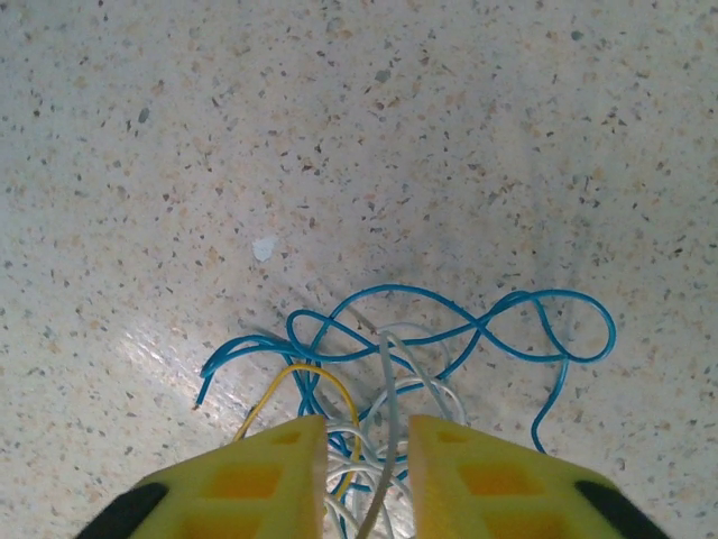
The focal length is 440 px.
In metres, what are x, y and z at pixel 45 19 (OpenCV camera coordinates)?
(-0.112, -0.090, 0.155)

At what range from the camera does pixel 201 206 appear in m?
0.155

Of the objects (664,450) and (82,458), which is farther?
(82,458)

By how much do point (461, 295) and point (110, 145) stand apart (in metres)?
0.136

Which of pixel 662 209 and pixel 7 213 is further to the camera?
pixel 7 213

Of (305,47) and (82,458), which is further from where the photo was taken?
(82,458)

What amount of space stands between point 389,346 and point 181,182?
9.4cm

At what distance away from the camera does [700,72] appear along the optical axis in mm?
137

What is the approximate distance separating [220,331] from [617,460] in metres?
0.146

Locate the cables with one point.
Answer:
(392, 338)

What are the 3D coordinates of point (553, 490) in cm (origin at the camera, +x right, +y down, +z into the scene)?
(2.7, 3.1, 6.2)

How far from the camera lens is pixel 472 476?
0.236 feet

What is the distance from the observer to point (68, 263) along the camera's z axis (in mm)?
162

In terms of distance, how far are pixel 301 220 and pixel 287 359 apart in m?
0.049

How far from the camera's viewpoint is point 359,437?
15.6 cm

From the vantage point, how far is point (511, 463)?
71 mm

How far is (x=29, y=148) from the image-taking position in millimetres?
160

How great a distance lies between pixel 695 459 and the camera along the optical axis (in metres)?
0.147
